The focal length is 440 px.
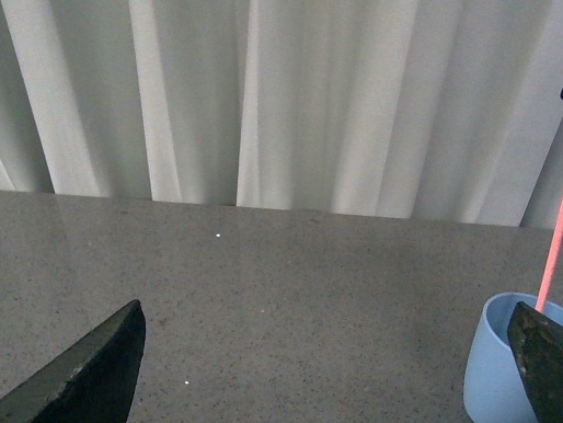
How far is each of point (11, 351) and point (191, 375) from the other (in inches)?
7.10

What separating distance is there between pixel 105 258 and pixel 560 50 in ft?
1.975

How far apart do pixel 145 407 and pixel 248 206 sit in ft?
1.184

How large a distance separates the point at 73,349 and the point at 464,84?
59.4cm

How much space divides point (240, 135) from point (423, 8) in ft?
0.945

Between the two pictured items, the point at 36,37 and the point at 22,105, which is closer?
the point at 36,37

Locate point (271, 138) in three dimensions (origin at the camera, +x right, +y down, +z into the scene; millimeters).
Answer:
(-14, -100, 604)

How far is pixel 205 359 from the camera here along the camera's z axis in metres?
0.418

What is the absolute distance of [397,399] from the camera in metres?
0.383

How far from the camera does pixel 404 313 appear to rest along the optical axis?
1.581 feet

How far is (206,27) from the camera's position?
56.0 cm

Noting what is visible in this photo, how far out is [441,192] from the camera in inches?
25.98

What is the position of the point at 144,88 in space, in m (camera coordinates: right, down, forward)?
(-0.179, -0.160, 0.572)

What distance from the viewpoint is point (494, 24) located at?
527mm

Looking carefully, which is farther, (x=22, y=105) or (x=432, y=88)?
(x=22, y=105)

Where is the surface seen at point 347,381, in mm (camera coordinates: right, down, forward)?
(62, 158, 400)

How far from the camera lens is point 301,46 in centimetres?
55.0

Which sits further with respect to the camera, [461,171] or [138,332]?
[461,171]

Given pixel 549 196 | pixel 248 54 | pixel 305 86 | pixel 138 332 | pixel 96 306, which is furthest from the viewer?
pixel 549 196

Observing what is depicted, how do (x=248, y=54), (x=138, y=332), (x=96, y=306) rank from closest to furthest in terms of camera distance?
1. (x=138, y=332)
2. (x=96, y=306)
3. (x=248, y=54)

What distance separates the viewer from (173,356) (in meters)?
0.421

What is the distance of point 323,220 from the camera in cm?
65.2

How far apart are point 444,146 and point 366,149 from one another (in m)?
0.116
